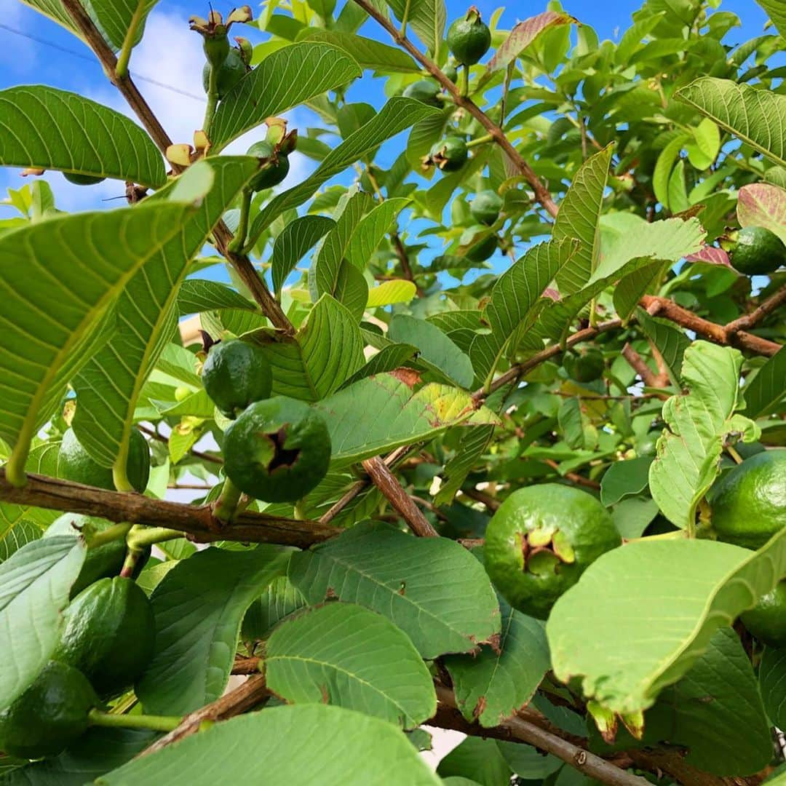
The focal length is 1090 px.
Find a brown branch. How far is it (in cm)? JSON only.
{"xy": [216, 712], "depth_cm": 33.4}
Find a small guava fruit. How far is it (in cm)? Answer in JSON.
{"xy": [544, 543], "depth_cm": 34.9}
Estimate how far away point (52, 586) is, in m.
0.344
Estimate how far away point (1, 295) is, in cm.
29.1
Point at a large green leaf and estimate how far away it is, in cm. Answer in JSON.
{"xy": [150, 314], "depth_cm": 35.3}
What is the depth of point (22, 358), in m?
0.313
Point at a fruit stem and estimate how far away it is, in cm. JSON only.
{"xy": [135, 720], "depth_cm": 35.0}
